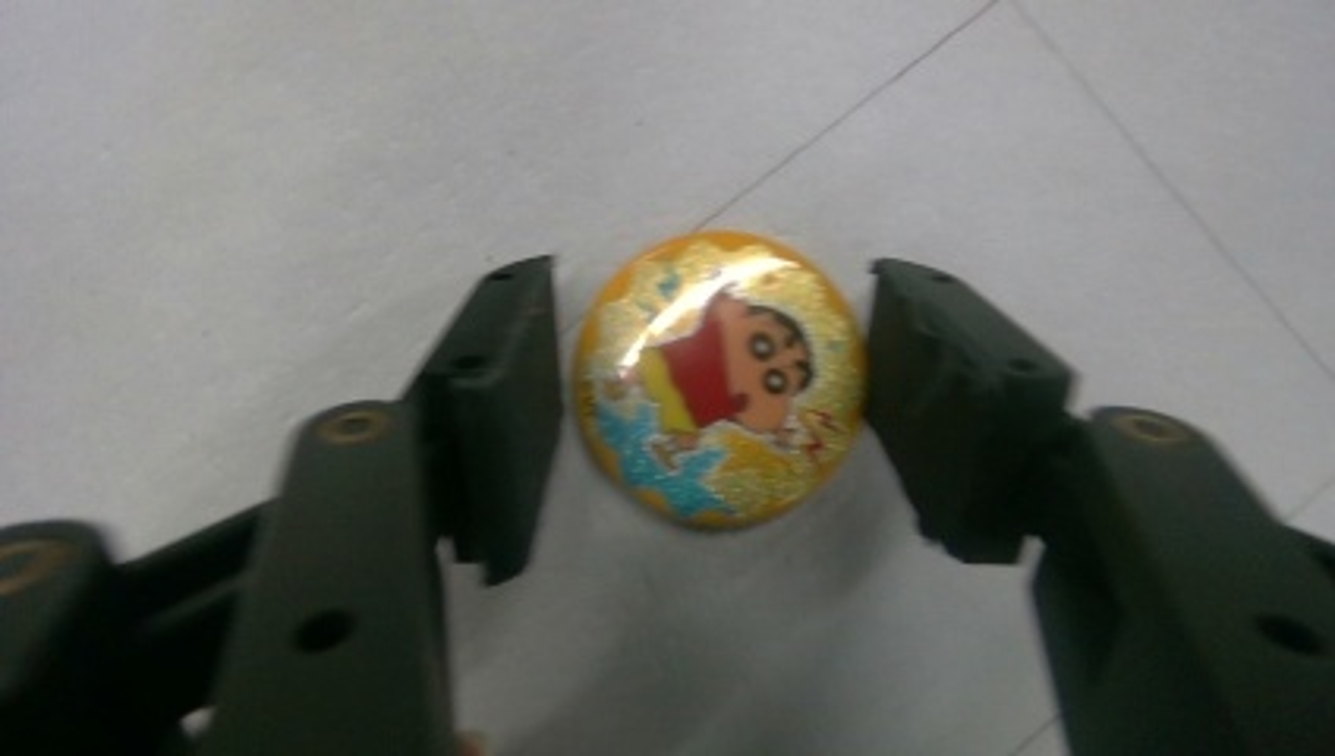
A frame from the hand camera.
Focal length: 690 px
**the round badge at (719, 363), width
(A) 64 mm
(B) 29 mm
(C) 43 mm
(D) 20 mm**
C

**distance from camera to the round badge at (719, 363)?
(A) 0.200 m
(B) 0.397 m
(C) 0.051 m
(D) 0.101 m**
D

